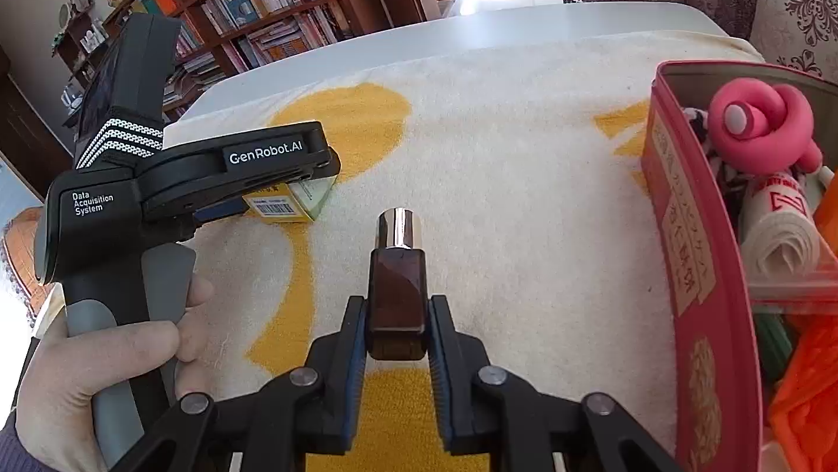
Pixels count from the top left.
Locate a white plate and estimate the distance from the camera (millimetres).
I can't see the white plate here.

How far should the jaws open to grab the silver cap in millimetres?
17 mm, roughly.

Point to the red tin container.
(x=696, y=283)

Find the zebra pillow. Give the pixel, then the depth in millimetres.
I can't find the zebra pillow in this picture.

